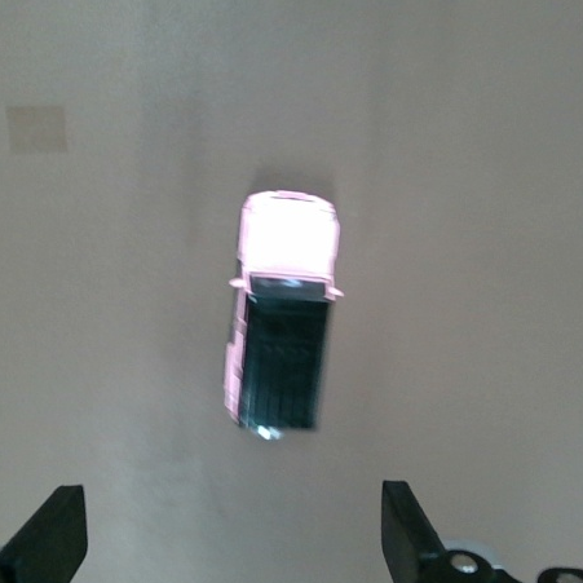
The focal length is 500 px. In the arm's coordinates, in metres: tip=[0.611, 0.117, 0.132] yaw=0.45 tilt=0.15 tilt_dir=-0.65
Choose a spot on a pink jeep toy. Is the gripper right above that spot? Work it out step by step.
Pink jeep toy: at (285, 313)
Where the gripper would land: (234, 386)
Error right in the image ~ 0.025 m
Error up in the image ~ 0.039 m
Image right, in the arm's axes = (cos(yaw), sin(yaw)) = (cos(0.45), sin(0.45)) = (0.900, 0.435)
Image up, in the arm's axes = (-sin(yaw), cos(yaw)) = (-0.435, 0.900)
Move = error right * image right + error up * image up = 0.025 * (0.900, 0.435) + 0.039 * (-0.435, 0.900) = (0.006, 0.046) m
New position = tip + move = (0.611, 0.117) + (0.006, 0.046) = (0.617, 0.163) m
Distance to move = sqrt(0.006**2 + 0.046**2) = 0.046 m
Lined up (within 0.02 m)? 0.046 >= 0.02, so no
